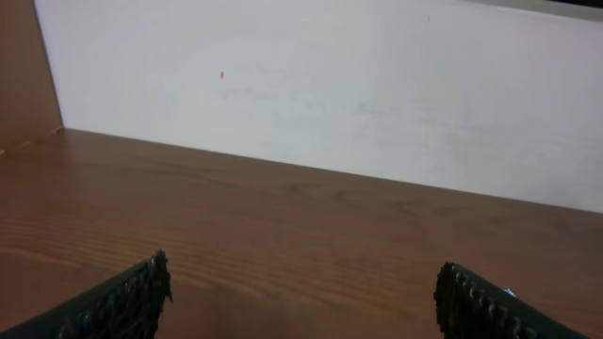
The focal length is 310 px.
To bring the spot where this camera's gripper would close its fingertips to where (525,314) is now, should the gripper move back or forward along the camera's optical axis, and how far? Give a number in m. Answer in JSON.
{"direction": "back", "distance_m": 0.032}

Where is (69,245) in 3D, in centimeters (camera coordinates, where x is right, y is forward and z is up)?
(-29.4, 37.9, -9.5)

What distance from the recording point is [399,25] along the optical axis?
53.6 centimetres

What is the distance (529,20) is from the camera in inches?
20.58

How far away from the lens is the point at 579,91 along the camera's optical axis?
0.570 metres

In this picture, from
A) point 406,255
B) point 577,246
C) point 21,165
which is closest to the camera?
point 406,255

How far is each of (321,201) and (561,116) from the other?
1.638 ft

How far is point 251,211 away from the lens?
0.497m

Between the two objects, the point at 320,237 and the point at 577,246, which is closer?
the point at 320,237

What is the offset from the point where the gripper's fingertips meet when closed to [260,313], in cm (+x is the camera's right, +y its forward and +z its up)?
(-4.7, 24.2, -12.5)

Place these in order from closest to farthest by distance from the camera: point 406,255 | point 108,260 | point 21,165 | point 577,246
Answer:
point 108,260 < point 406,255 < point 21,165 < point 577,246

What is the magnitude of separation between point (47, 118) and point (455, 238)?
80.6cm

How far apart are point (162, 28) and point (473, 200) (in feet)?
2.305

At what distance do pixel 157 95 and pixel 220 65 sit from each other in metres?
0.148

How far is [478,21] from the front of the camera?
1.728ft

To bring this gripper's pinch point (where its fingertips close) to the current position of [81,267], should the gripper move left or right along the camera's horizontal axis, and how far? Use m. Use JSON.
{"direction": "left", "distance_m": 0.258}

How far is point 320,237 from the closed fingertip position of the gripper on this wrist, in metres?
0.378

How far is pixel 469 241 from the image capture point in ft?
1.678

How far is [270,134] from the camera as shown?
63.9cm

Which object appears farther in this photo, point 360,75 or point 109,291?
point 360,75

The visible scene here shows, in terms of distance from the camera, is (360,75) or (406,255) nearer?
(406,255)

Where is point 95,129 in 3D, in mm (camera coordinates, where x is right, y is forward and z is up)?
(-448, 652, 87)

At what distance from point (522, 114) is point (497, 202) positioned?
0.619 ft

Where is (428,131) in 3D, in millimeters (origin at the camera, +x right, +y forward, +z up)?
(252, 620, 78)

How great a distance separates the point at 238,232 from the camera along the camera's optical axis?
449 millimetres

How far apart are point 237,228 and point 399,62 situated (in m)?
0.410

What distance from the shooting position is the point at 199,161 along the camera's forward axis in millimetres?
617
